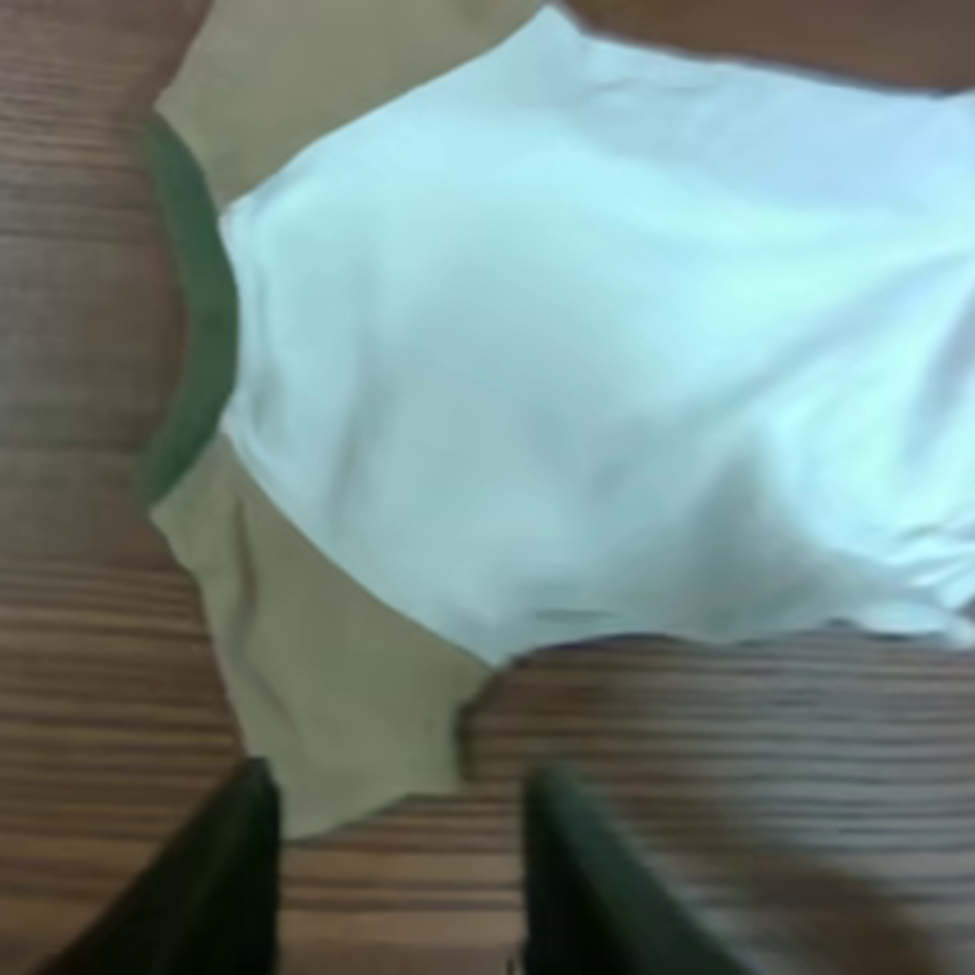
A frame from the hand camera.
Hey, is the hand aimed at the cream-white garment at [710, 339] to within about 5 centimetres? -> No.
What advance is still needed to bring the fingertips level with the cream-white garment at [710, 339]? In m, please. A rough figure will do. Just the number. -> 0.24
